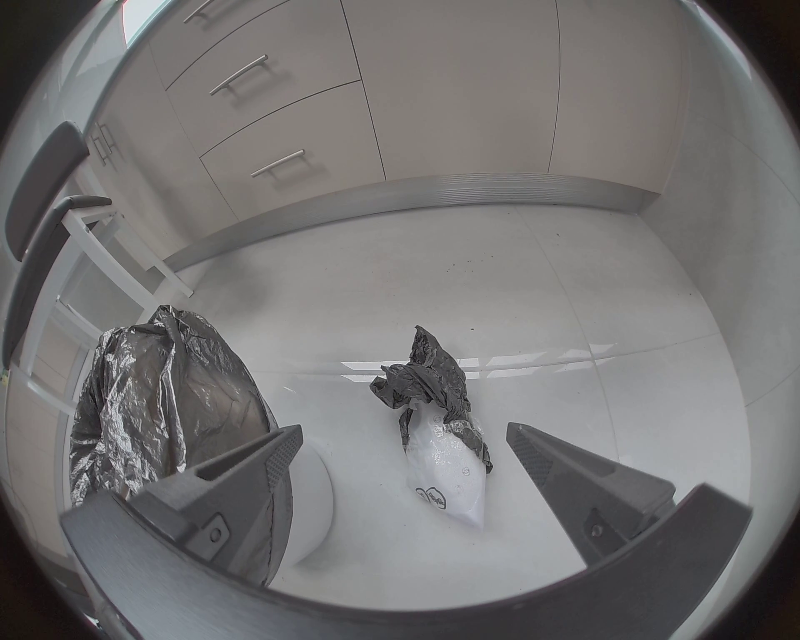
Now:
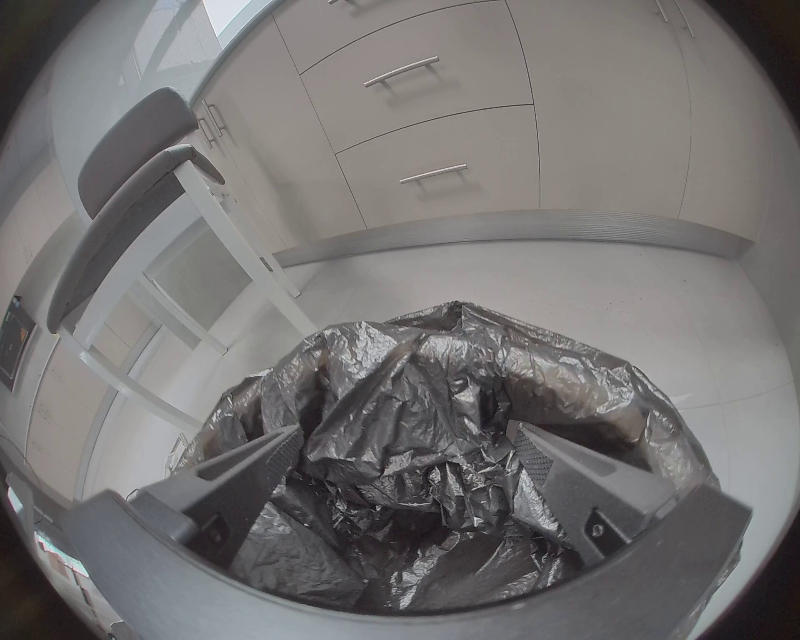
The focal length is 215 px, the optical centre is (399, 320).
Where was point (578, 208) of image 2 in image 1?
[426, 175]
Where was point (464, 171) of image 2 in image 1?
[306, 156]
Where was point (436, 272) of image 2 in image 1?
[300, 255]
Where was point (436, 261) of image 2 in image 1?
[303, 244]
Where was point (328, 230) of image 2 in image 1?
[209, 227]
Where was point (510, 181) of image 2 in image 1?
[351, 159]
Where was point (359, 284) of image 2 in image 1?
[238, 276]
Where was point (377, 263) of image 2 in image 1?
[256, 252]
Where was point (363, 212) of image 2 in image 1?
[233, 207]
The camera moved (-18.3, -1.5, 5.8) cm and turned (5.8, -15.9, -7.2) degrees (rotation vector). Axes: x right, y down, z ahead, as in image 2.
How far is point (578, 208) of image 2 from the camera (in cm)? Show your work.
Match in image 1: (426, 175)
Lens distortion: too large to triangulate
Estimated depth ≈ 36.3 cm
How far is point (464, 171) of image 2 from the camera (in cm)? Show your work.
Match in image 1: (306, 156)
Lens distortion: too large to triangulate
Estimated depth ≈ 40.2 cm
